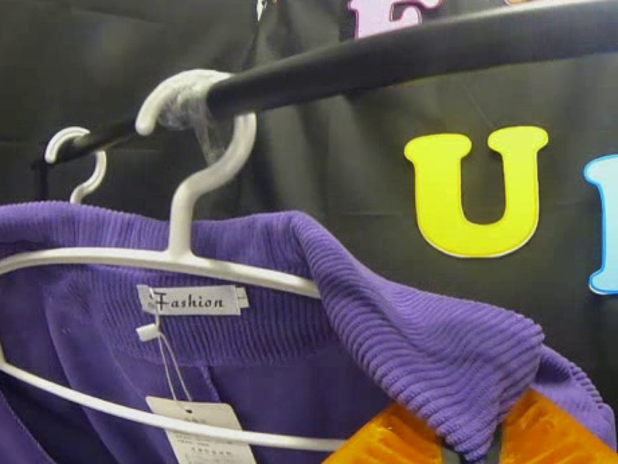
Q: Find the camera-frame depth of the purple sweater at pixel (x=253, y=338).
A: Roughly 20.4 cm
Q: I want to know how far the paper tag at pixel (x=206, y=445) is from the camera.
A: Roughly 21.6 cm
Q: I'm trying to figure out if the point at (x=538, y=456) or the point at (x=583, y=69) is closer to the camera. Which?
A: The point at (x=538, y=456)
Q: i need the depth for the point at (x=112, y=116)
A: Roughly 105.7 cm
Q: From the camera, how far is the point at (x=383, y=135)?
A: Roughly 103.0 cm
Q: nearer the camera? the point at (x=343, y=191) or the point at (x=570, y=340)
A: The point at (x=570, y=340)
